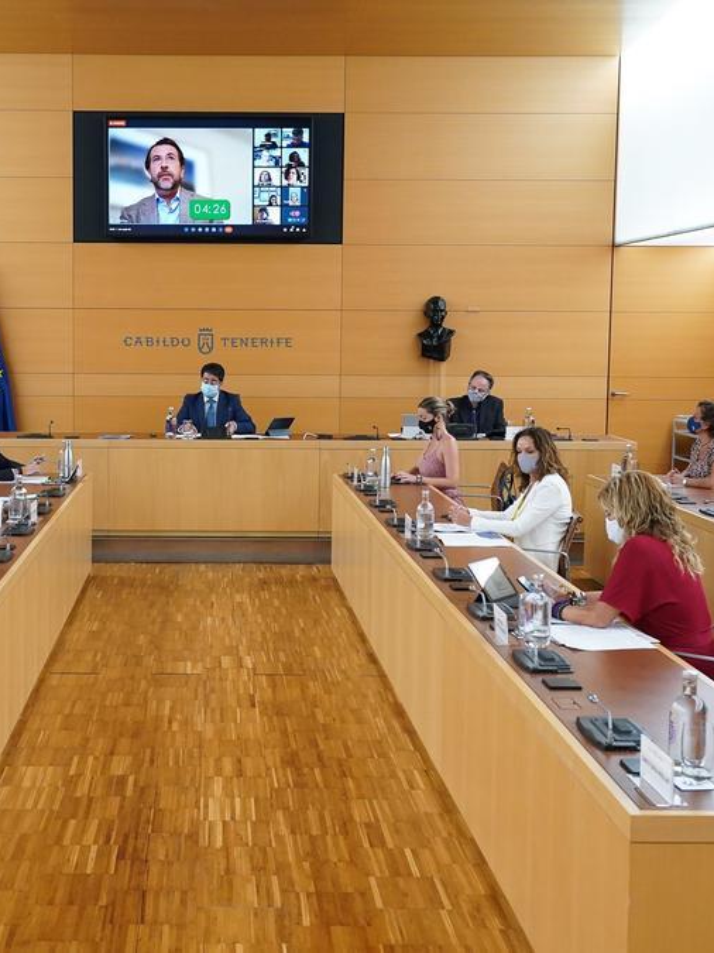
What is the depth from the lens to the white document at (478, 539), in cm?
597.9
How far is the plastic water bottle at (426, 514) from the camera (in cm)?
589.8
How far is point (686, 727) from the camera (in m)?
2.740
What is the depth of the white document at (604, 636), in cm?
407.4
